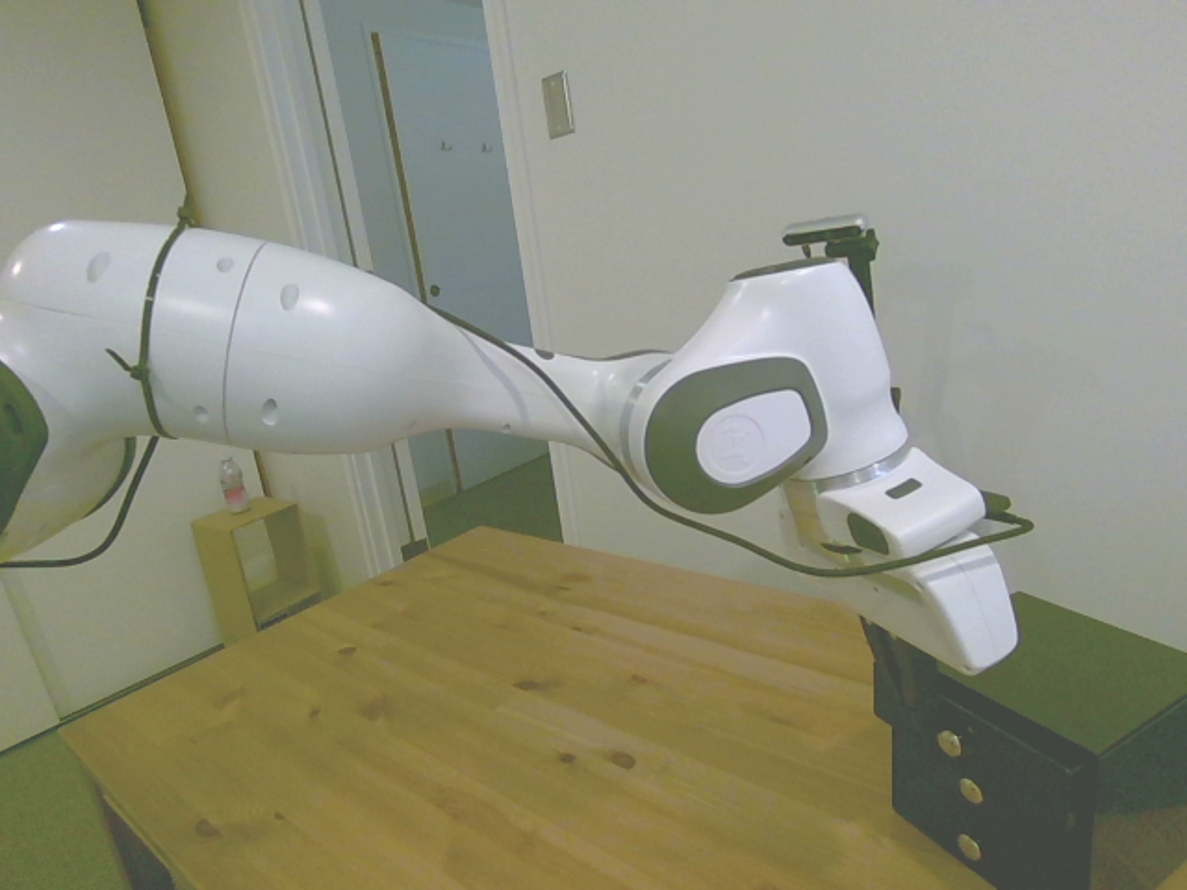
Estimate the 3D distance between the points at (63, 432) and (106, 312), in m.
0.060
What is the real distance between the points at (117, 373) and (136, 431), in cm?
3.9
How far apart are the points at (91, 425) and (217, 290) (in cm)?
8.8
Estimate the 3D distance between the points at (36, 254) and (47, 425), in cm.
7.9
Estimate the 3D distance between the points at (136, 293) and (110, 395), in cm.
4.9
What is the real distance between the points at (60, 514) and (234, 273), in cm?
15.4
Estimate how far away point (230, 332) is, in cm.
33.8
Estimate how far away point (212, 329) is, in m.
0.331
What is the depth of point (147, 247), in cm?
33.5
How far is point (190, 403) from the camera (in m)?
0.341
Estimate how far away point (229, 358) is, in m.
0.343
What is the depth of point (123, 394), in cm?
33.5
